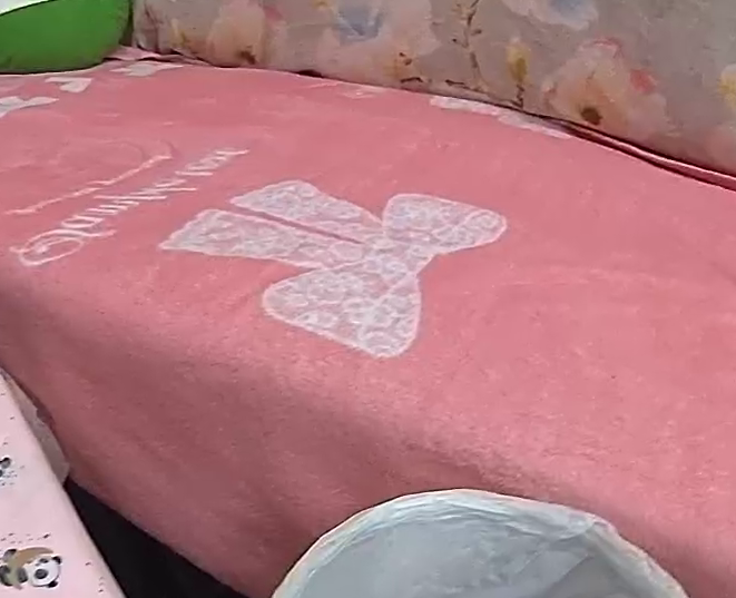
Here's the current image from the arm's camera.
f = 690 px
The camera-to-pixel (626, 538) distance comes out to 34.8 cm.
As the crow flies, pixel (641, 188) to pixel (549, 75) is 23.9 cm.
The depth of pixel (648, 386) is 44.3 cm.
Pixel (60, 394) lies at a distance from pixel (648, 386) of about 45.0 cm.
